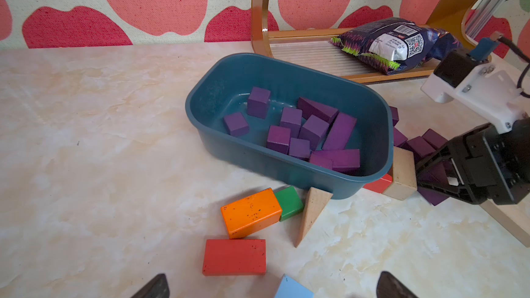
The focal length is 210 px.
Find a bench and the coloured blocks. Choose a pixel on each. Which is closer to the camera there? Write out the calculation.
Bench: at (74, 144), depth ≈ 27.1 cm
Coloured blocks: at (250, 213), depth ≈ 21.2 cm
Depths: 21.2 < 27.1
Closer: coloured blocks
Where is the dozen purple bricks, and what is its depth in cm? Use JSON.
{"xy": [314, 130], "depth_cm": 28.4}
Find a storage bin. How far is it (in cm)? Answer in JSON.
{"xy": [260, 160], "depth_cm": 23.4}
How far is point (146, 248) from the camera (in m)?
0.210
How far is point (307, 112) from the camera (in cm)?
31.8
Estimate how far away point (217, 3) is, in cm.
43.7
